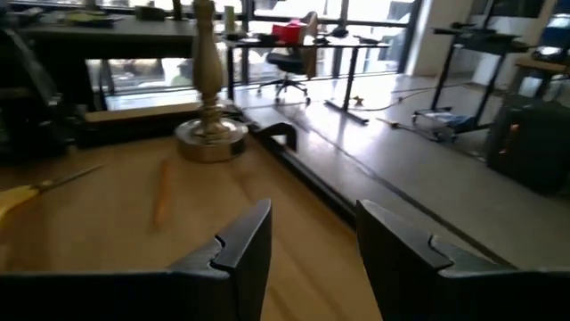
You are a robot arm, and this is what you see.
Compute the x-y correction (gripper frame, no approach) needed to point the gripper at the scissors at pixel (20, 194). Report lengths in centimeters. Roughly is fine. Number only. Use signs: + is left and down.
(36, 12)
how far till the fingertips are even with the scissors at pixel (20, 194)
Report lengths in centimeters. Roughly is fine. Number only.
23
